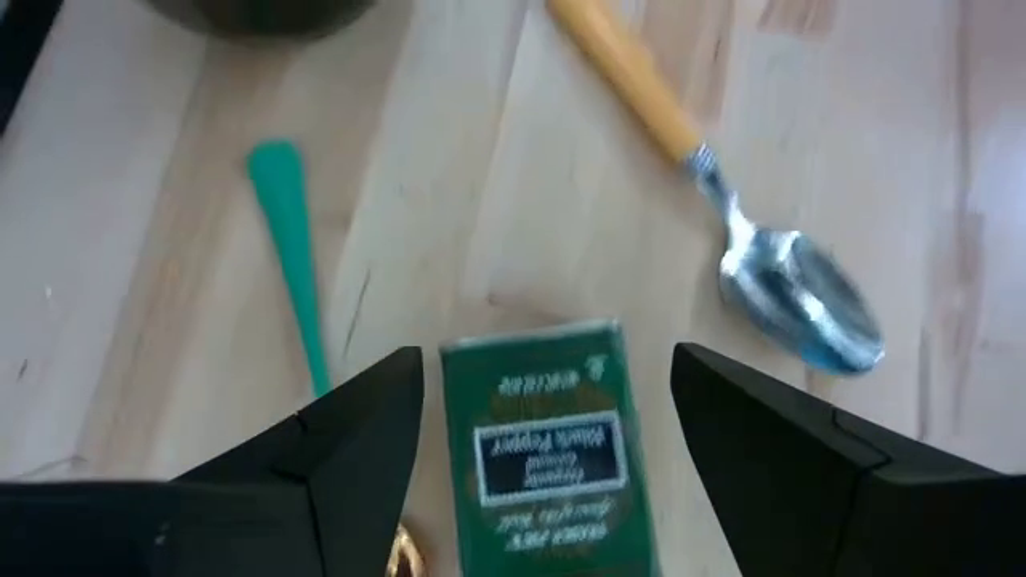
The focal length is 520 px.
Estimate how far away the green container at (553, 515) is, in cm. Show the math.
Physical size ≈ 5.5 cm
Edge pixels: (452, 469), (639, 446)
Size in the image = sqrt((639 - 452)^2 + (469 - 446)^2) = 188 px
Distance = focal length * physical size / size in the image = 520 * 5.5 / 188 = 15.2 cm
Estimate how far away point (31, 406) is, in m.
0.180
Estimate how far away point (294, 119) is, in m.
0.205
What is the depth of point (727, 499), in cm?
8.7
